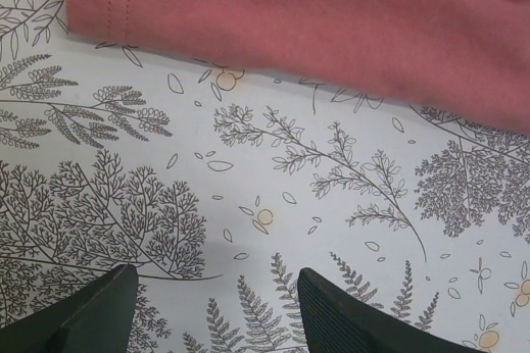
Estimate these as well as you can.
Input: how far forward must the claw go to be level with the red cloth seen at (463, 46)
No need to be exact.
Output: Something like 3 inches.
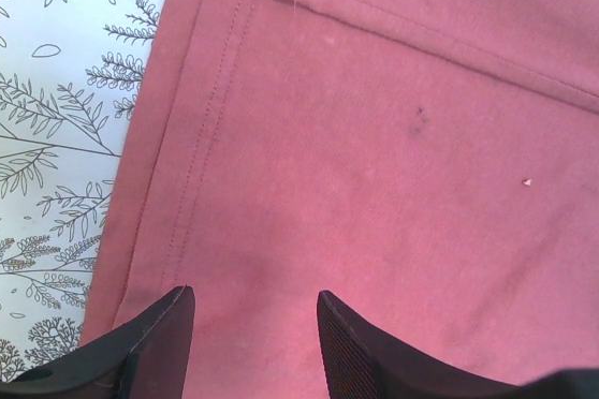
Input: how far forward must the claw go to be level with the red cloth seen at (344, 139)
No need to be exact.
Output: Something like 3 inches.
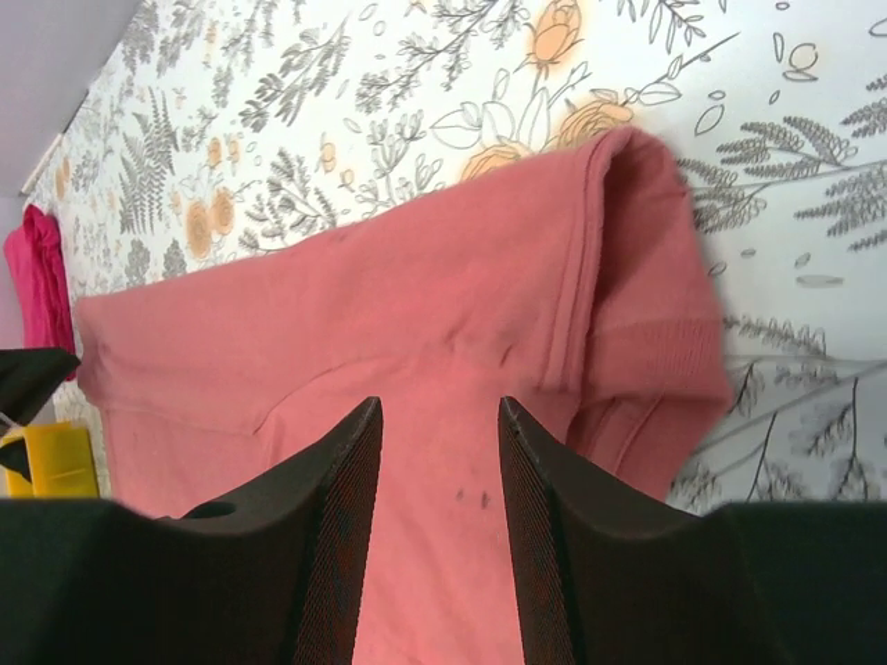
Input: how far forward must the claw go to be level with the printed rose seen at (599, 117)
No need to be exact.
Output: Something like 3 inches.
